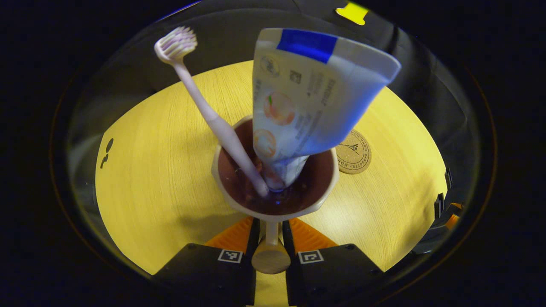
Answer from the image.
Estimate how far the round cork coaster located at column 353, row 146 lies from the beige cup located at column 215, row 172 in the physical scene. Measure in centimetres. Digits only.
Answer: 21.1
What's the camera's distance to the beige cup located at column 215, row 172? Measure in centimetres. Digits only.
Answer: 8.5
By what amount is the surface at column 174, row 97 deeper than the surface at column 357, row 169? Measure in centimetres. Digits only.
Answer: 6.6
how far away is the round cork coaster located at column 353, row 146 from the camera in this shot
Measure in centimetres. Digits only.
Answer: 20.0
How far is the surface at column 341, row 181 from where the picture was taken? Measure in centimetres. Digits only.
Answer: 17.5
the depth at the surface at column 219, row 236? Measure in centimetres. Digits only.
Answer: 8.8
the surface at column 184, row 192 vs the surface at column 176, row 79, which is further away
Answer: surface at column 176, row 79
